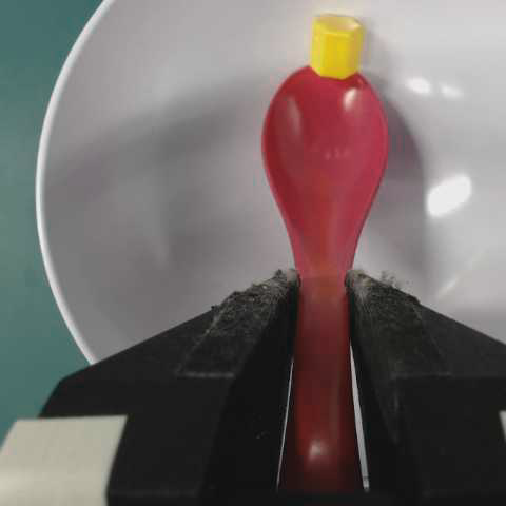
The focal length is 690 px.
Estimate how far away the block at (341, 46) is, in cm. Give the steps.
True size ≈ 1.4 cm
Edges: (311, 43), (361, 49)
Size in pixels = √((361 − 311)² + (49 − 43)²) = 50 px
Distance from the camera = focal length × true size / size in pixels = 690 × 1.4 / 50 = 19.3 cm
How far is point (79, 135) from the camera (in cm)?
18.4
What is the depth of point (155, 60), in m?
0.192
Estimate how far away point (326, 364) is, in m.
0.154
